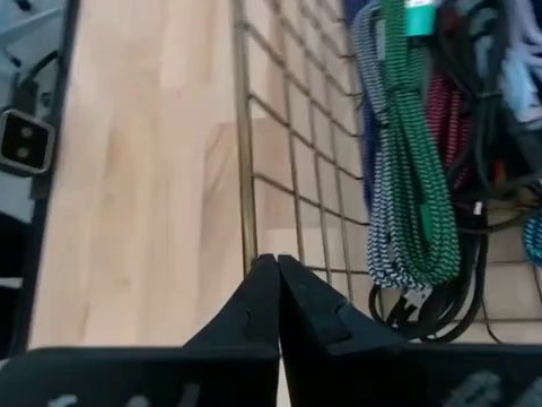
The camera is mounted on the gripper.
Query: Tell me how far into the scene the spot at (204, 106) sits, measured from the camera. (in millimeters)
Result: 278
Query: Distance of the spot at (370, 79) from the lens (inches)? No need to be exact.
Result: 8
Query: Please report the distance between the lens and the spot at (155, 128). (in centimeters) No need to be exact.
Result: 29
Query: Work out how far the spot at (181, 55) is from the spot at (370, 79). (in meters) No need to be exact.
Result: 0.16
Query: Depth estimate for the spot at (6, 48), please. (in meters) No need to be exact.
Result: 1.57
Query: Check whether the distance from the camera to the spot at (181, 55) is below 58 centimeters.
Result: yes
